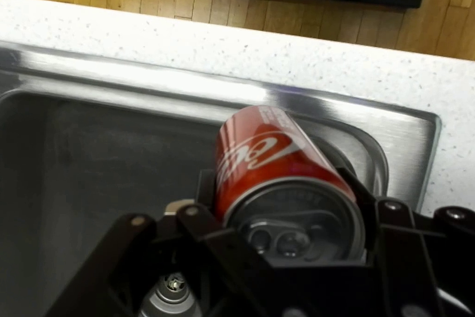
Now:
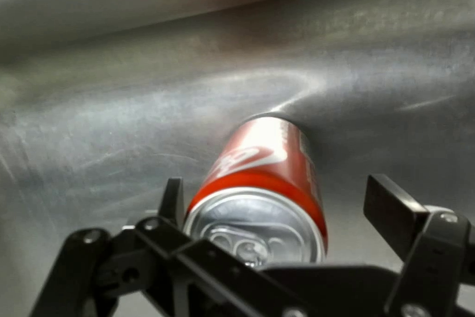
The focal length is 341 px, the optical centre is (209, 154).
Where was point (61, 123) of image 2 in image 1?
[92, 134]
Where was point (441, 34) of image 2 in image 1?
hidden
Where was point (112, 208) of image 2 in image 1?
[104, 186]
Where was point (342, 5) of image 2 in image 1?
hidden
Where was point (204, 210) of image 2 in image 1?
moved
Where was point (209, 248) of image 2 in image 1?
on the gripper
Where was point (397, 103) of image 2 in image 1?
hidden
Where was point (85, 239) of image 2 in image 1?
on the gripper
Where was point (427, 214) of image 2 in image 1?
on the gripper
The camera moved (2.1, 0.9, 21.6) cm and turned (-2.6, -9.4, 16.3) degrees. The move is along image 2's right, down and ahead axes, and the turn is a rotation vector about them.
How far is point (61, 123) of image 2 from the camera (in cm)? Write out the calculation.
Match in image 1: (92, 134)
Lens distortion: small
Without the rotation = (92, 134) rotated by (2.6, 9.4, -16.3) degrees = (148, 144)
Parallax in x = 148 − 61 = 87 px
Pixels from centre = 148 − 209 = -61 px
Depth = (focal length × move right − pixels from centre × move ahead) ÷ parallax = (341 × 2.1 − (-61) × 21.6) ÷ 87 = (716.1 − (-1317.6)) ÷ 87 = 2033.7 ÷ 87 = 23.4 cm
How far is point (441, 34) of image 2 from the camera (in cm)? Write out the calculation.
Match in image 1: hidden, so can't triangulate
Depth ≈ 17.2 cm
